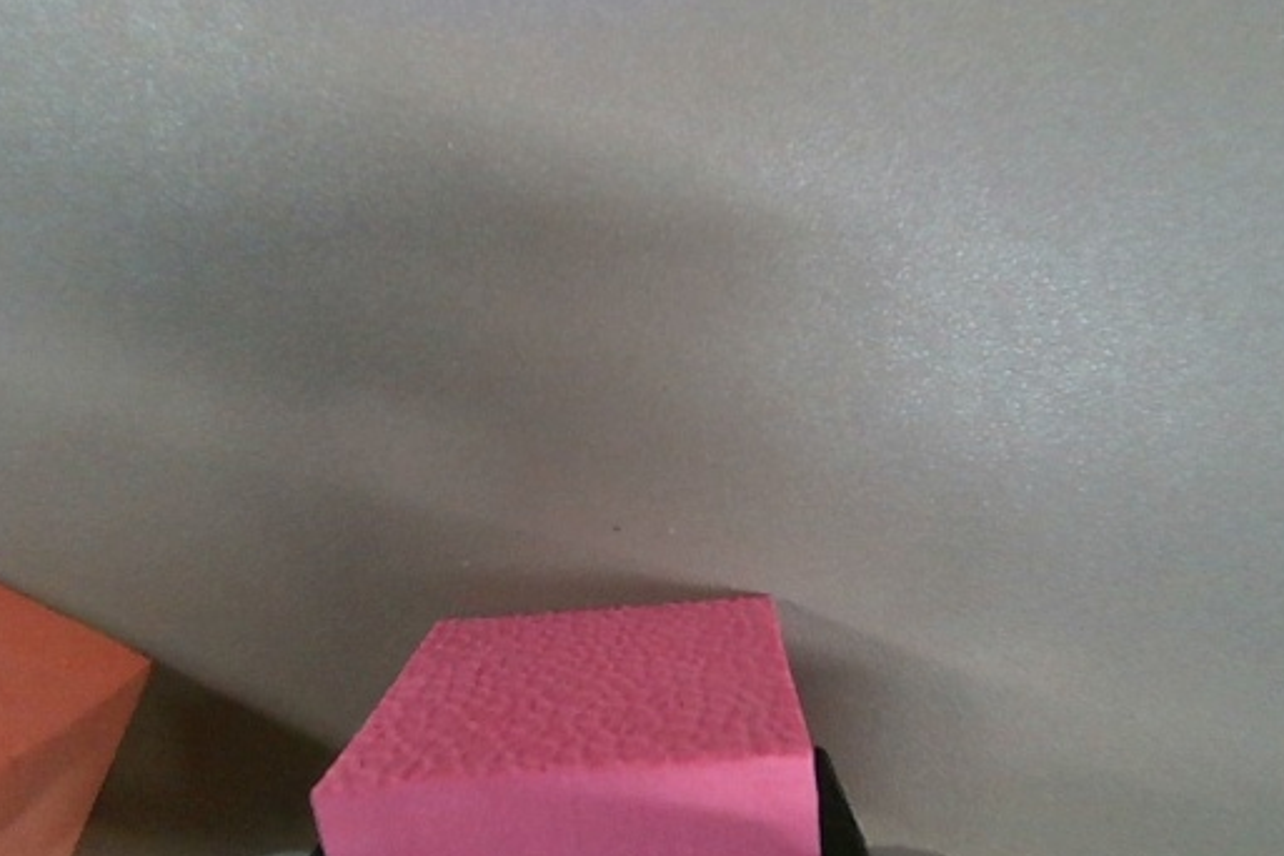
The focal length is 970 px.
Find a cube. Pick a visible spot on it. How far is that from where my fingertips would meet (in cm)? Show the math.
Where the fingertips would meet: at (608, 787), depth ≈ 16.4 cm
Cube: at (569, 812), depth ≈ 11.1 cm
Forward = object depth − fingertip depth = 11.1 − 16.4 = -5.3 cm
Right of the fingertips ≈ -0.1 cm
Down from the fingertips ≈ -1.7 cm
Distance = √(forward² + right² + down²) = √((-5.3)² + (-0.1)² + (-1.7)²) = 5.6 cm
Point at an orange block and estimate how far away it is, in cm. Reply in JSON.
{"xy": [1, 704], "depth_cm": 14.8}
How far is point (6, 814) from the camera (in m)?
0.144
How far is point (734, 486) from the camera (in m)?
0.161
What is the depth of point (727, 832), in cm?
11.1
